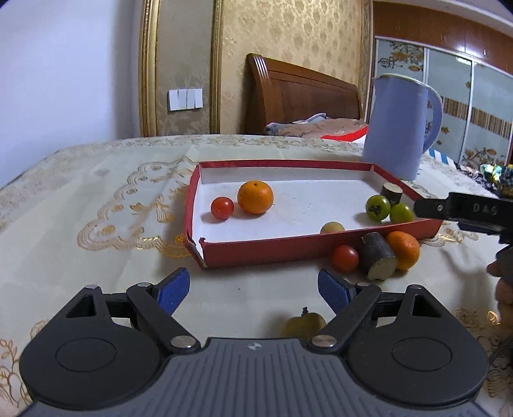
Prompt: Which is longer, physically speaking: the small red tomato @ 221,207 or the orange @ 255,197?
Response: the orange

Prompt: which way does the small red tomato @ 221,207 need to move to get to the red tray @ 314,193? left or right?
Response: right

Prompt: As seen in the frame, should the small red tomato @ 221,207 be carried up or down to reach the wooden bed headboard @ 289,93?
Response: up

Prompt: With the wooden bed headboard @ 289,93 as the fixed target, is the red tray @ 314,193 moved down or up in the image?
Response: up

